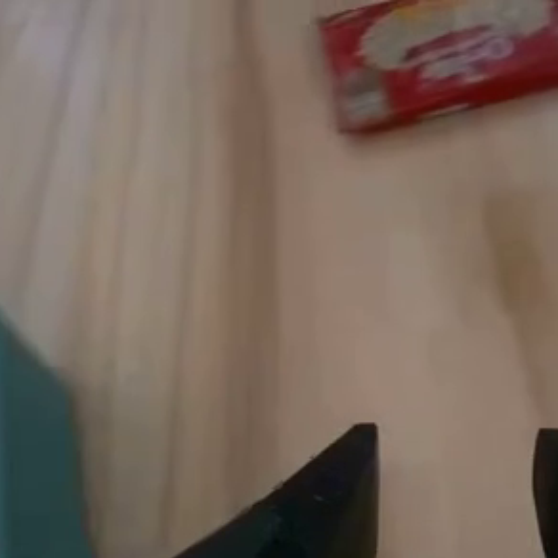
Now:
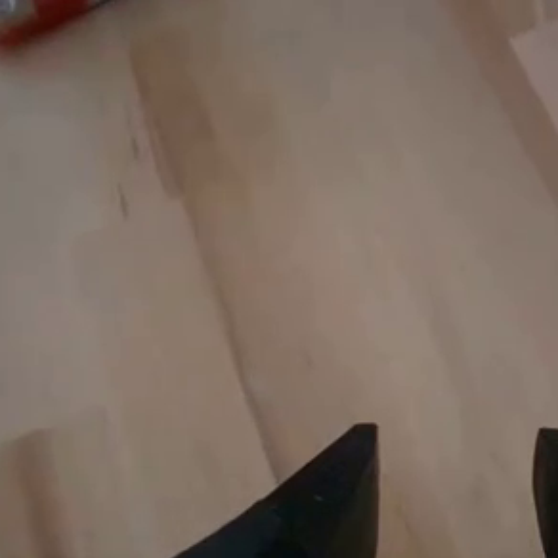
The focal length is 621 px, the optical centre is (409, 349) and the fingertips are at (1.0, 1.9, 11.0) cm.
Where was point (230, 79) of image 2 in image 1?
[557, 229]
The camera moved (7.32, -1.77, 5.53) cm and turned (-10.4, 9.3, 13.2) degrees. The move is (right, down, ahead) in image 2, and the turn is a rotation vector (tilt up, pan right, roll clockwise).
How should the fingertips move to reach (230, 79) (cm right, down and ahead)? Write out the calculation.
Match in image 1: (557, 229)
Lens distortion: small
With the camera's turn undone = (557, 229) rotated by (10.4, -9.3, -13.2) degrees = (414, 90)
Disparity in x = 414 - 230 = 184 px
Pixels from centre = 414 - 409 = 5 px
Depth = (focal length × move right - pixels from centre × move ahead) / disparity = (621 × 7.32 - 5 × 5.53) / 184 = (4545.72 - 27.65) / 184 = 4518.07 / 184 = 24.6 cm
Right of the camera = (x - centre x) × depth / focal length = (230 - 409) × 24.6 / 621 = -7.1 cm
Down from the camera = (y - centre y) × depth / focal length = (79 - 349) × 24.6 / 621 = -10.7 cm
Offset = (right, down, depth) - fingertips = (-7.1, -10.7, 24.6) - (1.0, 1.9, 11.0) = (-8.1, -12.6, 13.6) cm
Would closing now pinch that exact spot? no
